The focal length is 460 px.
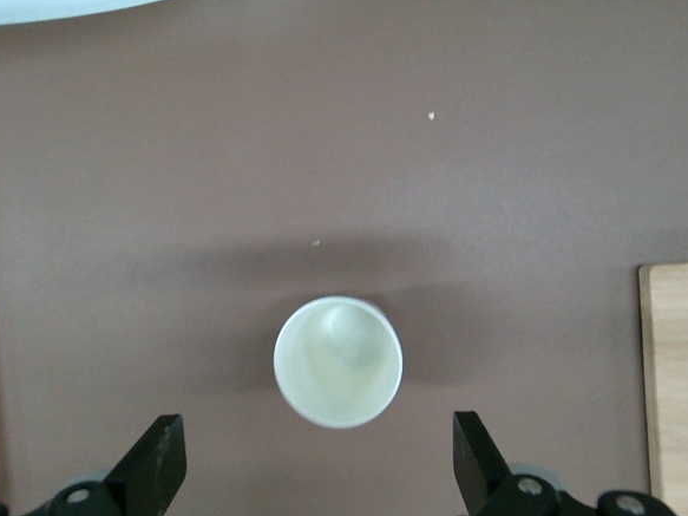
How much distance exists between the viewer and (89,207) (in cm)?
37.8

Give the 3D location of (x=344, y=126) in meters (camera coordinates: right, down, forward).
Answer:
(0.000, -0.099, 0.345)

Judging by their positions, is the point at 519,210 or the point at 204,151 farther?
the point at 204,151

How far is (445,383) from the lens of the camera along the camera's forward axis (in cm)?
33.8

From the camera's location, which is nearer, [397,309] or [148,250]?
[397,309]

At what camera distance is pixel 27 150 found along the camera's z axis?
1.265 ft

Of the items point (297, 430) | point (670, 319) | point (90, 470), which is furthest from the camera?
point (90, 470)

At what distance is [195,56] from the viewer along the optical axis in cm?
36.1

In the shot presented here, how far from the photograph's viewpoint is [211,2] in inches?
14.08

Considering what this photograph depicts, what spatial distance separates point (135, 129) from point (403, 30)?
226 mm

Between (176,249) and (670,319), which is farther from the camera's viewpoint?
(176,249)

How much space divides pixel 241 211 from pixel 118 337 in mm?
148

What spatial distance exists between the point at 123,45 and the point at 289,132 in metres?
0.16

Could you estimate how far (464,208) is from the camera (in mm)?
333

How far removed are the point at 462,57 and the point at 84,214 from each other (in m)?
0.33

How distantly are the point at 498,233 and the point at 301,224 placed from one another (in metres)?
0.15

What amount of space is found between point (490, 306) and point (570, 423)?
10.1 cm

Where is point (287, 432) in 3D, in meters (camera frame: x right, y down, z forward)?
(-0.044, 0.137, 0.358)

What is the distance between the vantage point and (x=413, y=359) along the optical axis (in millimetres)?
342

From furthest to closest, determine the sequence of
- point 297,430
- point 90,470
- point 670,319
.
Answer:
point 90,470 > point 297,430 > point 670,319

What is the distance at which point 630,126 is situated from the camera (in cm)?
31.4

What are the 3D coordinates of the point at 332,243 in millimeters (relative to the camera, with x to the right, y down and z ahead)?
(-9, -11, 348)

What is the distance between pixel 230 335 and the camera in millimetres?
363
